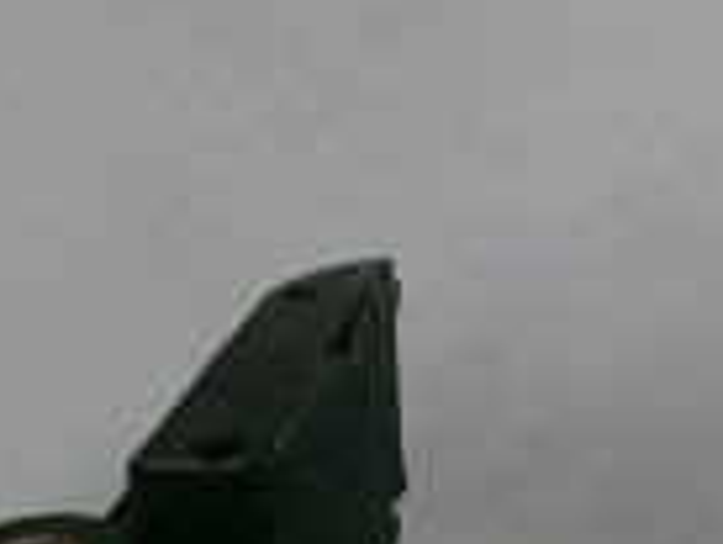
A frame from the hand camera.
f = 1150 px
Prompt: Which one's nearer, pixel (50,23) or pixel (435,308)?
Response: Pixel (435,308)

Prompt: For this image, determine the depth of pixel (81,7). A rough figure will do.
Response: 22cm

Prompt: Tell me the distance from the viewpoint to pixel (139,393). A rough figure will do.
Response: 17cm

